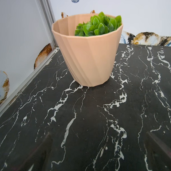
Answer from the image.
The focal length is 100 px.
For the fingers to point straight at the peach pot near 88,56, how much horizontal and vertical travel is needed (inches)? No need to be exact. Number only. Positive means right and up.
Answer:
-1, 2
